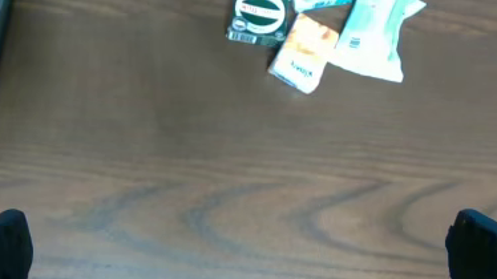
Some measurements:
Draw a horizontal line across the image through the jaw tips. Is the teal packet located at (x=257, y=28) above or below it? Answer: above
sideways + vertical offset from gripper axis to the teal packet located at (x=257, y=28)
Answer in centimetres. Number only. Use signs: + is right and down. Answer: 2.2, 8.2
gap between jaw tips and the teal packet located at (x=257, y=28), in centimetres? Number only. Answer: 38.9
